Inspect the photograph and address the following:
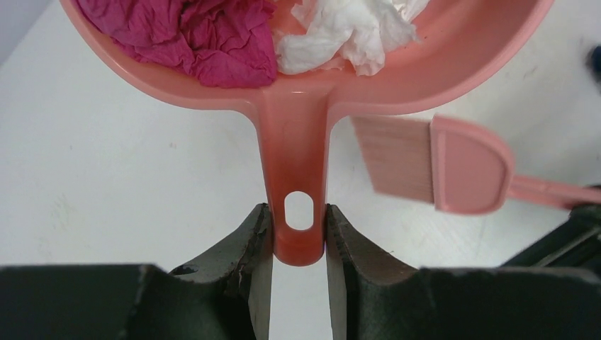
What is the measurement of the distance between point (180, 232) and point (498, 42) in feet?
1.527

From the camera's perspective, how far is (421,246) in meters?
0.402

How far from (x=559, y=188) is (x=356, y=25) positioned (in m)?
0.190

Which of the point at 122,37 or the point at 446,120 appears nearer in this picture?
the point at 122,37

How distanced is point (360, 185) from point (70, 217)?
1.528 feet

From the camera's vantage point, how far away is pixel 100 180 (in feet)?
1.547

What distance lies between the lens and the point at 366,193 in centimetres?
40.8

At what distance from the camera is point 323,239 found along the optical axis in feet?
0.430

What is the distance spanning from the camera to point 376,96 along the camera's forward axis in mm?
101

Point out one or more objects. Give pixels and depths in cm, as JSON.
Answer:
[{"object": "pink dustpan", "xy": [293, 142], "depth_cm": 11.3}, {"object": "crumpled magenta paper scrap", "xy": [191, 35], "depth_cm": 9.5}]

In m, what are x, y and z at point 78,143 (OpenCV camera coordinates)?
(-0.363, -0.050, 0.470)

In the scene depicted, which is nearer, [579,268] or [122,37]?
[122,37]

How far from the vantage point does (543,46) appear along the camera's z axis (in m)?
0.358

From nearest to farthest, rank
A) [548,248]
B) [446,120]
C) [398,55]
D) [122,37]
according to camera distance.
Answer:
[122,37] < [398,55] < [446,120] < [548,248]

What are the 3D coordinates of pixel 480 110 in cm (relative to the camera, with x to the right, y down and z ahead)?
(20.7, -8.0, 37.5)

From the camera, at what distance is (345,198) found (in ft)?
1.355

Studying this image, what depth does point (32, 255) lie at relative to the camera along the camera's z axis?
0.508 metres
